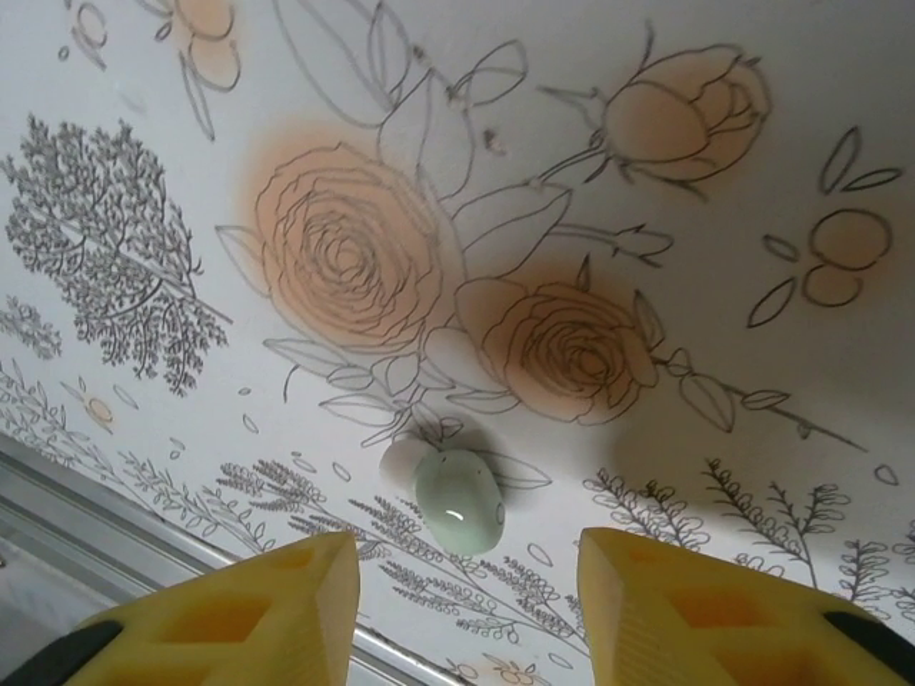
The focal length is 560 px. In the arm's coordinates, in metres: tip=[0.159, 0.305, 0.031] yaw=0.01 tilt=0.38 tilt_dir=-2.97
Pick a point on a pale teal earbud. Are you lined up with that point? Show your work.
Pale teal earbud: at (459, 499)
Spot straight below the gripper: (476, 537)
Gap right in the image ≈ -0.004 m
Gap up in the image ≈ 0.008 m
Image right, in the arm's axes = (cos(yaw), sin(yaw)) = (cos(0.01), sin(0.01)) = (1.000, 0.010)
Image up, in the arm's axes = (-sin(yaw), cos(yaw)) = (-0.010, 1.000)
Move = gap right · image right + gap up · image up = -0.004 · (1.000, 0.010) + 0.008 · (-0.010, 1.000) = (-0.004, 0.008) m
New position = tip + move = (0.159, 0.305) + (-0.004, 0.008) = (0.155, 0.313) m
Distance to move = √((-0.004)² + 0.008²) = 0.009 m
Lined up (within 0.02 m)? 0.009 < 0.02, so yes
